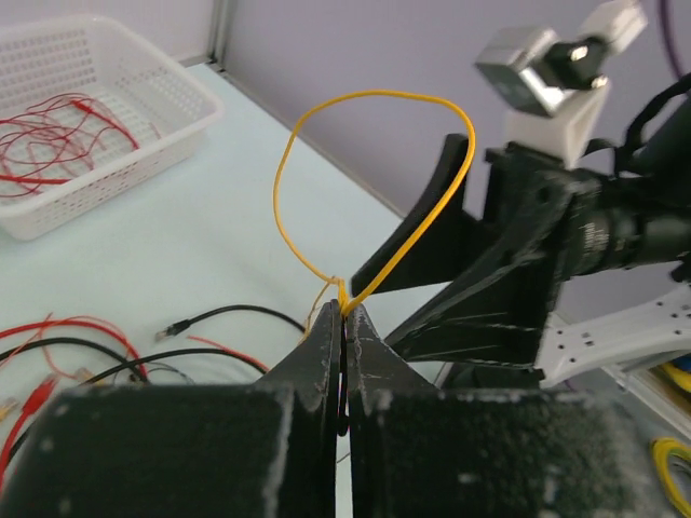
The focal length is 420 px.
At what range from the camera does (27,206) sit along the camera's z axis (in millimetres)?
421

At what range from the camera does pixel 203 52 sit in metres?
0.876

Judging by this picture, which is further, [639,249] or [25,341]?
[25,341]

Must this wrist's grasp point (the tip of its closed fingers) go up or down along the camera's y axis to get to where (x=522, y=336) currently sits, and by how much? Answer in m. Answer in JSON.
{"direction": "down", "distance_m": 0.021}

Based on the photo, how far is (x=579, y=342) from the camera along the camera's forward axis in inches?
18.95

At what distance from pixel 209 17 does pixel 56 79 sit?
335mm

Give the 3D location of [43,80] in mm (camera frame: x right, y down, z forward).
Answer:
(-444, -264, 607)

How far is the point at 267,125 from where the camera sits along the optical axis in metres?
0.795

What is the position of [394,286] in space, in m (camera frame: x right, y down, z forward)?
(0.031, 0.017, 0.288)

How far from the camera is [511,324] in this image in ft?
0.723

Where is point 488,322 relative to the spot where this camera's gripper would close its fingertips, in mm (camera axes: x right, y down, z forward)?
(75, 14, 71)

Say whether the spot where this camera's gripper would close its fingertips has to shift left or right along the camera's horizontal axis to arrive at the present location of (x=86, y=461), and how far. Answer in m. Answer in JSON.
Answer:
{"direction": "left", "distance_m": 0.018}

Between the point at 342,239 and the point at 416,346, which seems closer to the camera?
the point at 416,346

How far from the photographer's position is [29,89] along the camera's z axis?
596 millimetres

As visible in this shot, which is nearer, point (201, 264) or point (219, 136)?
point (201, 264)

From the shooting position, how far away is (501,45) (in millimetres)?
209

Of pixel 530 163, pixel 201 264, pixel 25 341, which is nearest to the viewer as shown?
pixel 530 163

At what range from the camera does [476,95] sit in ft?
2.213

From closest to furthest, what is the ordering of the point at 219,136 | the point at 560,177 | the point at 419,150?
1. the point at 560,177
2. the point at 219,136
3. the point at 419,150

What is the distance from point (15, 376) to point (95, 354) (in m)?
0.071

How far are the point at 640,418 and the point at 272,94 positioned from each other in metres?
0.931

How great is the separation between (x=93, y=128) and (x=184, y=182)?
154 mm

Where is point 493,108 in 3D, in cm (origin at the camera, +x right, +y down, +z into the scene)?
(23.2, -24.7, 67.2)

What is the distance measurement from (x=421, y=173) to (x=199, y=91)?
1.355ft

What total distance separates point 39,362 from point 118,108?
0.423 meters

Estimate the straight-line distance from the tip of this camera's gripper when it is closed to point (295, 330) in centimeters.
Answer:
43.7

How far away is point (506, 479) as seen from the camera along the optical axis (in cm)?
3.0
